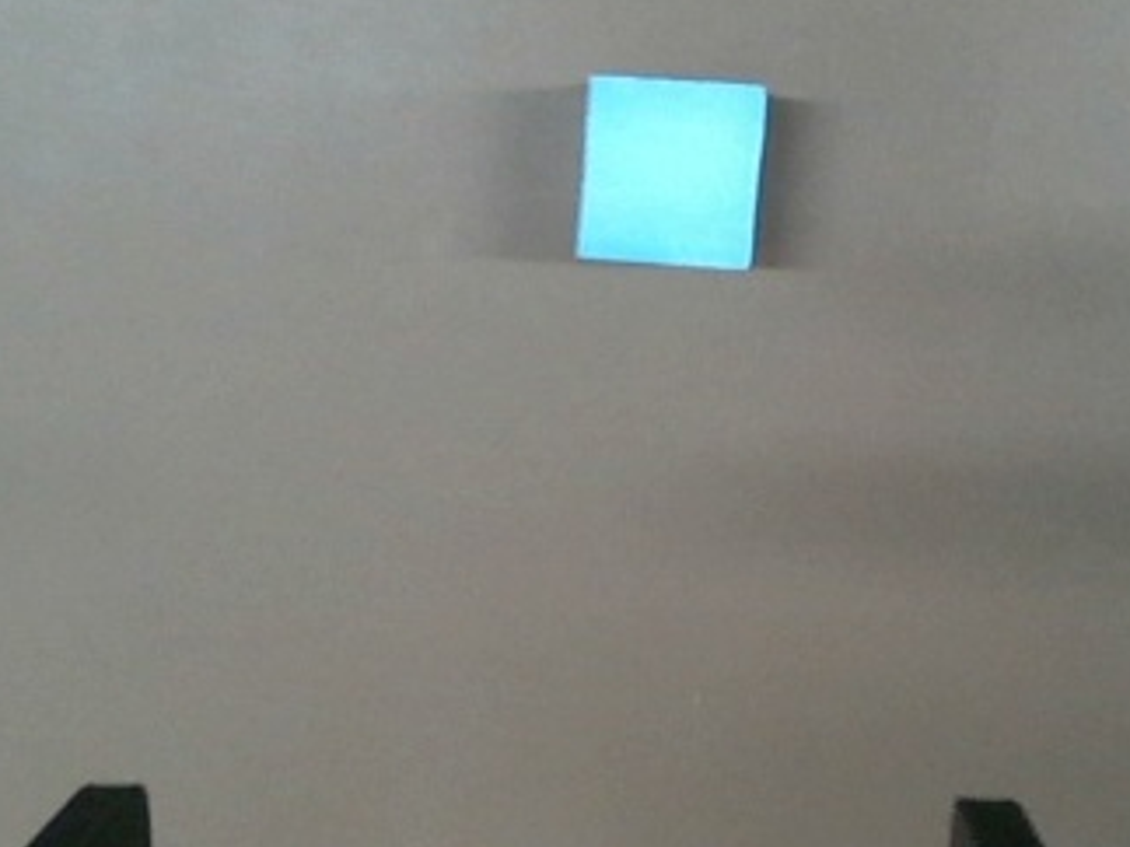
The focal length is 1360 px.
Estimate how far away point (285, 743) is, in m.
0.550
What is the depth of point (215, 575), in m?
0.539
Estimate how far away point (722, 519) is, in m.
0.532
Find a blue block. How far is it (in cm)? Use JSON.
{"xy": [676, 145], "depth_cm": 45.0}
